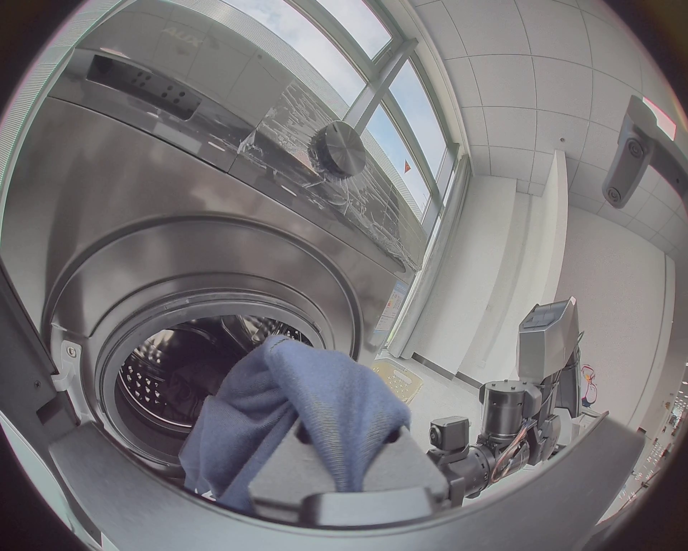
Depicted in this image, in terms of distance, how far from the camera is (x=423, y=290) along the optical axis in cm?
203.3

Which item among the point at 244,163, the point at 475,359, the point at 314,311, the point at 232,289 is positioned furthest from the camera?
the point at 475,359

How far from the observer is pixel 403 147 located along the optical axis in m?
1.387

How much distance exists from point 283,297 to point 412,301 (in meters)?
2.084

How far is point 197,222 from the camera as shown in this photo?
11.9cm

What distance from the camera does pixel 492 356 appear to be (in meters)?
1.791

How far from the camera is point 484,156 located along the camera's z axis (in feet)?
6.022

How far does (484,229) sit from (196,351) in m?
2.861

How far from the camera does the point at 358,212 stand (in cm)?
21.0

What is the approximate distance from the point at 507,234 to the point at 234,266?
2.823 m

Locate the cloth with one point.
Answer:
(309,402)

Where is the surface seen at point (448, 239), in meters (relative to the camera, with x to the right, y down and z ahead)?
(1.298, -0.438, 2.093)

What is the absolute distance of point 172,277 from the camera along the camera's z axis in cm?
11.9

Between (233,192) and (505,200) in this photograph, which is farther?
(505,200)

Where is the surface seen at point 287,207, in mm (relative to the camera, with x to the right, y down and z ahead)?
(-50, -61, 159)

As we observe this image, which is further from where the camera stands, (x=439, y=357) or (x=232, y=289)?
(x=439, y=357)

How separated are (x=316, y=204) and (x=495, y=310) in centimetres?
261.0

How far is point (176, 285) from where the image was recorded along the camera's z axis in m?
0.122
